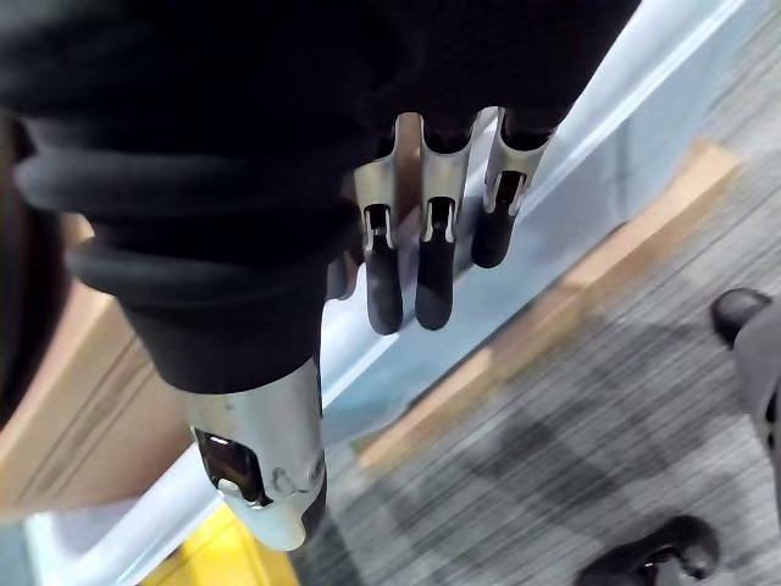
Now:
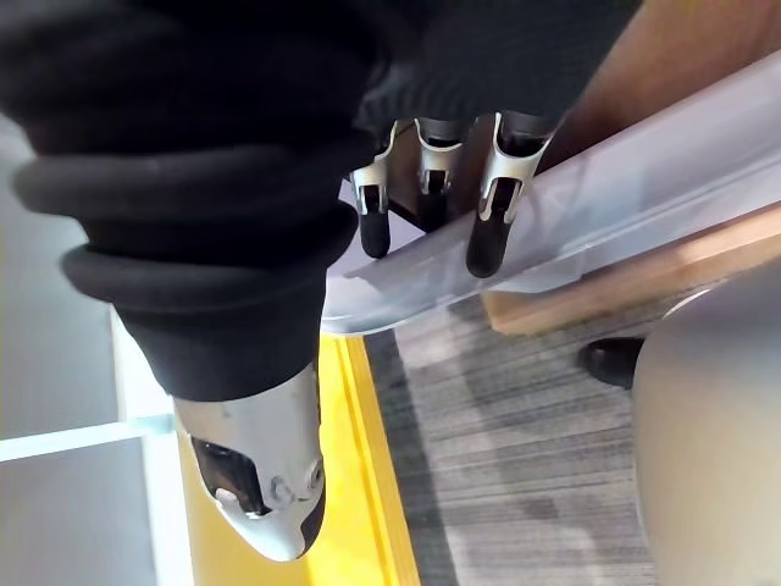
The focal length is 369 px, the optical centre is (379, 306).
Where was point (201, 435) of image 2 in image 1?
on the gripper
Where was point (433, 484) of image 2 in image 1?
out of view
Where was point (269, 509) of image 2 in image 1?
on the gripper
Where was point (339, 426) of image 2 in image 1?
out of view
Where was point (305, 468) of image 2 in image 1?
on the gripper
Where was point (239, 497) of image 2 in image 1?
on the gripper
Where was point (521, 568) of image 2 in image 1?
out of view
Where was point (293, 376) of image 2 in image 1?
on the gripper
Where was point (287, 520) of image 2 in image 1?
on the gripper
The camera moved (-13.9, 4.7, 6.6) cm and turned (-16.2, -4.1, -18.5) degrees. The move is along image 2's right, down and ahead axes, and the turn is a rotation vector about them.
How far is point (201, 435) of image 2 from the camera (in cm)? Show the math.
Match in image 1: it moves with the camera, so can't triangulate
Estimated depth ≈ 6.4 cm
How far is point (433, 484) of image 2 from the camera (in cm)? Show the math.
Match in image 1: out of view, so can't triangulate
Estimated depth ≈ 66.2 cm
